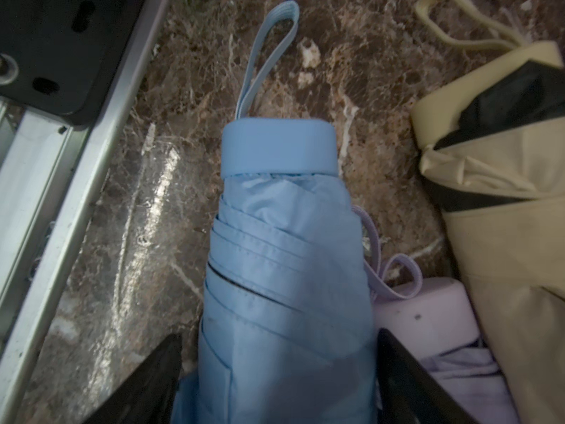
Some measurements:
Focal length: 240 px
How far off is the point at (531, 28) from whoever took this picture? Use m. A rough figure will do. Answer: 0.17 m
Range to the point at (335, 77)? Use m. A rough figure will do. Answer: 0.14 m
what depth is the point at (257, 43) at
Use m. A rough figure will do. Answer: 0.13 m
How far does the point at (257, 43) sit from the point at (476, 324)? Use m. A rough figure will do. Answer: 0.17 m
The point at (531, 28) is how far from the point at (335, 77)? Use m. A rough figure will do. Answer: 0.15 m
So how far is the point at (98, 23) from the point at (161, 293)? Use m. A rough figure will do. Answer: 0.12 m
Quick one: depth of the point at (171, 325)? Use m. A rough figure will do. Answer: 0.11 m
